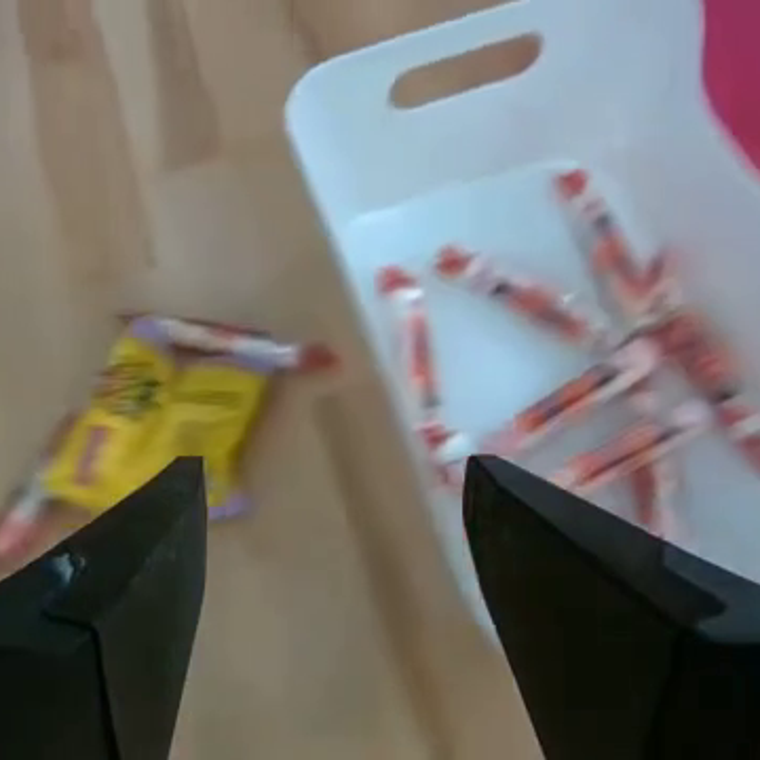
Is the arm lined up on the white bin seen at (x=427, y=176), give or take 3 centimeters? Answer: No
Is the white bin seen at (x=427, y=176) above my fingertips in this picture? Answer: Yes
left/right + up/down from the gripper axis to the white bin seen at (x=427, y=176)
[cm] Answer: Right: 4.5 centimeters, up: 3.4 centimeters
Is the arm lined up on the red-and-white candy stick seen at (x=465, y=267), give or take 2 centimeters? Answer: No
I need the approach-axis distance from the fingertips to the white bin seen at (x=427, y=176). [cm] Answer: 19.3 centimeters
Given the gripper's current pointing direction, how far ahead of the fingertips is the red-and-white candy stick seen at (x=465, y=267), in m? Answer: 0.168 meters
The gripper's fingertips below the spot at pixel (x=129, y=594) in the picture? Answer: No
